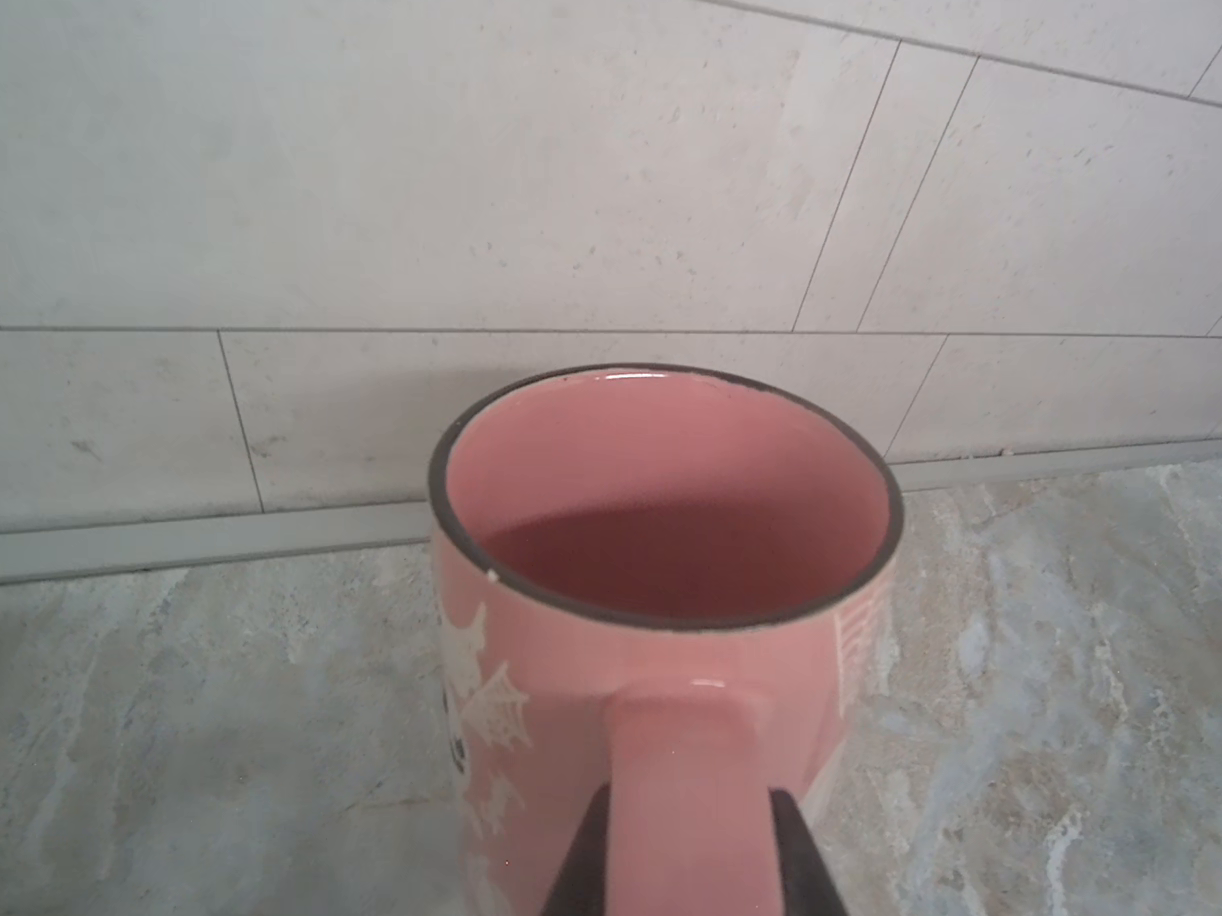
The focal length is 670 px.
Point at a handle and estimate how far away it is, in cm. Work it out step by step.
Position in the image: (695, 896)
Opposite edges: (607, 838), (774, 838)
Apparent span = 774 - 607 = 167 px
True span ≈ 1.8 cm
Distance = focal length · true span / apparent span = 670 · 1.8 / 167 = 7.2 cm
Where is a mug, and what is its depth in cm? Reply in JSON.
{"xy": [642, 704], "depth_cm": 8.8}
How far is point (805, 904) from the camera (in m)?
0.068
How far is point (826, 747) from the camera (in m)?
0.108
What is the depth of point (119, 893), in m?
0.178
